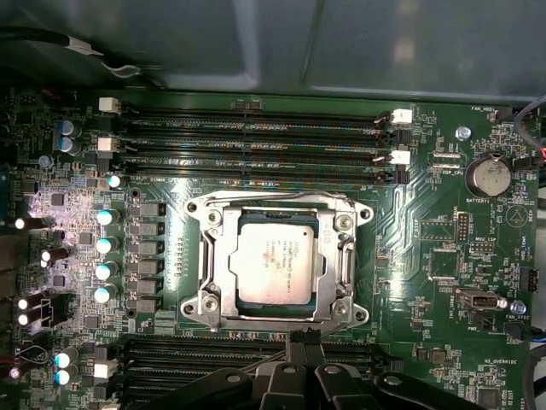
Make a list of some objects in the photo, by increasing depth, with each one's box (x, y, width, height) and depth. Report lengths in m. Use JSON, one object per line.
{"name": "silver screw", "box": [384, 376, 18, 10], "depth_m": 0.101}
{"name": "black cable", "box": [0, 27, 70, 20], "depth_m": 0.128}
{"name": "black cable", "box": [514, 95, 32, 60], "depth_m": 0.167}
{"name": "metal CPU socket bracket", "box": [180, 190, 194, 142], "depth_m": 0.177}
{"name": "black RAM slot", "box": [127, 129, 266, 20], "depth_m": 0.179}
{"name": "silver screw", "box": [335, 215, 17, 16], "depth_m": 0.180}
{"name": "silver screw", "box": [334, 302, 14, 12], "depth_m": 0.180}
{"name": "silver screw", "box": [207, 210, 15, 16], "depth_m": 0.181}
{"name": "silver screw", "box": [202, 296, 16, 17], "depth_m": 0.181}
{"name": "silver screw", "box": [455, 126, 17, 15], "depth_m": 0.182}
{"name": "silver screw", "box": [509, 301, 18, 14], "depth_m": 0.184}
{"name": "black RAM slot", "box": [125, 162, 266, 22], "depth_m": 0.184}
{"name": "green motherboard", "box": [0, 90, 538, 320], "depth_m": 0.185}

